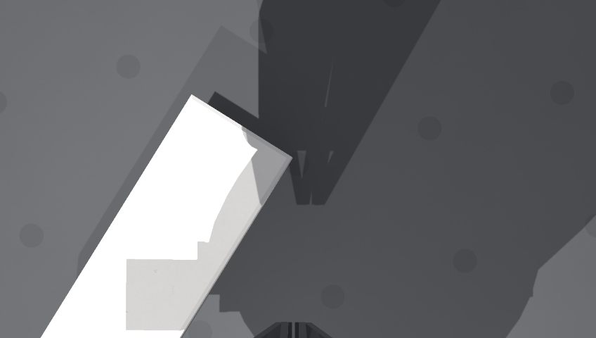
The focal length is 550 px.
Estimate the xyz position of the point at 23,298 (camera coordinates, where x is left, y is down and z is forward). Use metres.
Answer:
(0.100, 0.047, 0.200)

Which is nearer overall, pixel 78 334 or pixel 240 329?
pixel 78 334

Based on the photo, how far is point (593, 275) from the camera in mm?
201

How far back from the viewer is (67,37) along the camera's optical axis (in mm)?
200

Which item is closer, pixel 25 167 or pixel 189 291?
pixel 189 291

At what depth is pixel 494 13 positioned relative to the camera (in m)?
0.200

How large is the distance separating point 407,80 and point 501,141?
0.041 m

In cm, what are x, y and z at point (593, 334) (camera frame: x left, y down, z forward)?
(-10.8, 6.0, 20.2)

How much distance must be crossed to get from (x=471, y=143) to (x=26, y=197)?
16.4 cm

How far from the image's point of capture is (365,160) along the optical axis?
0.201 metres

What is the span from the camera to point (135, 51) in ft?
0.656

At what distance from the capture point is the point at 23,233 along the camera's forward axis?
20.0cm

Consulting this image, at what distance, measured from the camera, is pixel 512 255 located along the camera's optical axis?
0.660 ft

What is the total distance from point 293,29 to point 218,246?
0.085m

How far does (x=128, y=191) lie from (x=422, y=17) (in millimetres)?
124

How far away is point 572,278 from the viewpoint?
0.201 metres
